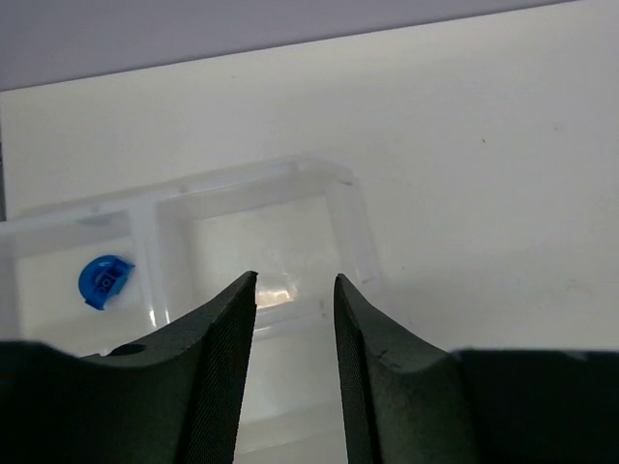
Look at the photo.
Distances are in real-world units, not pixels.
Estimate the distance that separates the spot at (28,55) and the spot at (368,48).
0.333m
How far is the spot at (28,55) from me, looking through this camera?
0.349m
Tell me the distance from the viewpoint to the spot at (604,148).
0.395m
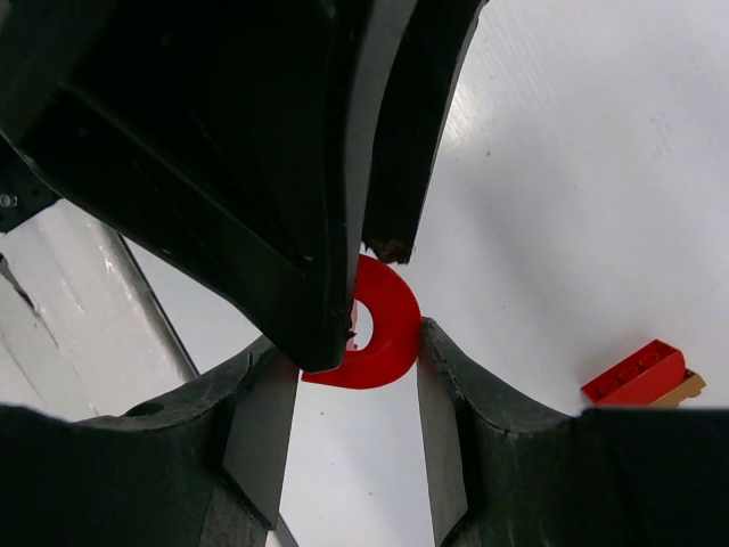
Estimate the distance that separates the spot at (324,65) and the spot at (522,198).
0.280m
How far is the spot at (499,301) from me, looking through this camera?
0.325m
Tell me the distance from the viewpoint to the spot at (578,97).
0.305m
